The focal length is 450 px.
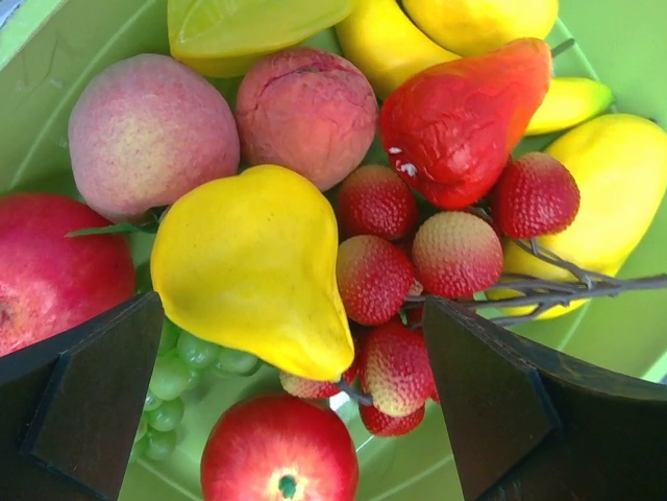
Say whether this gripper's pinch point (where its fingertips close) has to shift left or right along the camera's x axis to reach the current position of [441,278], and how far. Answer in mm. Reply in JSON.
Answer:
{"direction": "right", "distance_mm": 60}

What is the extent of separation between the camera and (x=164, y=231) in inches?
6.05

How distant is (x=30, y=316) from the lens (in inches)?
6.35

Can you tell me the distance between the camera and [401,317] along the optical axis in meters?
0.211

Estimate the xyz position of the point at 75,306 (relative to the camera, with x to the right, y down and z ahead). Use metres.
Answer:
(-0.101, 0.022, 0.169)

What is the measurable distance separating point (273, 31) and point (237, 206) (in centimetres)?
8.0

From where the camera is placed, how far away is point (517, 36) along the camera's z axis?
0.703 feet

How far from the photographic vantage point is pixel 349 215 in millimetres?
211

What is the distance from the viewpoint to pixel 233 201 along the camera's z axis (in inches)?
5.91

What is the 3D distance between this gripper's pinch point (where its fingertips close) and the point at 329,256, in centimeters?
3.3

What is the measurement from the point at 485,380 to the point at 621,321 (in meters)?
0.171

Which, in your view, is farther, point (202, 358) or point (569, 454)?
point (202, 358)

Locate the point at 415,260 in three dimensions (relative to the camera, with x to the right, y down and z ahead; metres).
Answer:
(0.036, 0.004, 0.202)

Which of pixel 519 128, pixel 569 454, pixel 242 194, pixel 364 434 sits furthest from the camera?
pixel 364 434

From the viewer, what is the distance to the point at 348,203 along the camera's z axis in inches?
8.29

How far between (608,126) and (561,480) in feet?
0.693

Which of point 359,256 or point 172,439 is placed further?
point 172,439

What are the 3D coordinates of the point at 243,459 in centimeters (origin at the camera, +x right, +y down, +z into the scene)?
(-3.9, 9.0, 19.0)

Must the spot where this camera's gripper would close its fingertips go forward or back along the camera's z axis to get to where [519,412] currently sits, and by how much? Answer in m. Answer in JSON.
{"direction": "back", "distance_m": 0.059}

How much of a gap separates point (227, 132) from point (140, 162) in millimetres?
37

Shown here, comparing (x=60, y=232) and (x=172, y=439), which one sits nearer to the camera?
(x=60, y=232)

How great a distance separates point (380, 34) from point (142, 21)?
10.7 centimetres

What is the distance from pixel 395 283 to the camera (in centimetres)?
19.5

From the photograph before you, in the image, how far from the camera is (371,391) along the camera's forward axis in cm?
19.6

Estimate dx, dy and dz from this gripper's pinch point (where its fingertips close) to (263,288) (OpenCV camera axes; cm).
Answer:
(-0.9, -0.6, 0.2)

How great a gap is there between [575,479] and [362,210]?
14.8cm

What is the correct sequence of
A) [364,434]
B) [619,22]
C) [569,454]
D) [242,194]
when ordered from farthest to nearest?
[364,434] → [619,22] → [242,194] → [569,454]
